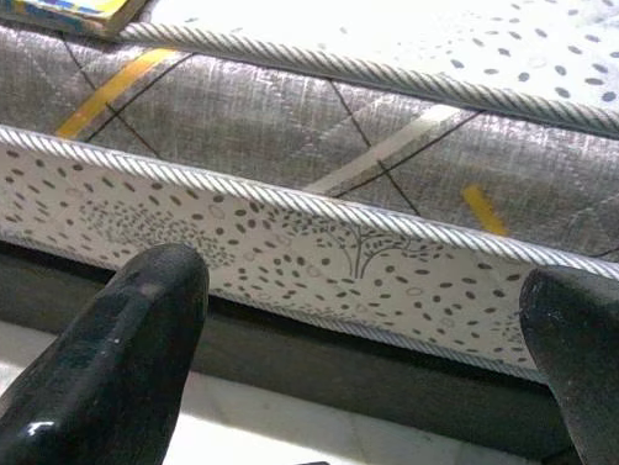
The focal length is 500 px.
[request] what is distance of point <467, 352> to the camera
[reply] about 34.7 cm
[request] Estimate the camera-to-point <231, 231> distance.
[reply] about 31.0 cm
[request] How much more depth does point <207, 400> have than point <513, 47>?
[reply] about 27.8 cm
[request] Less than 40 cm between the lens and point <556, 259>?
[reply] yes
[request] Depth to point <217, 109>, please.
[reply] about 26.1 cm
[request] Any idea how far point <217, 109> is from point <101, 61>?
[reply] about 6.9 cm
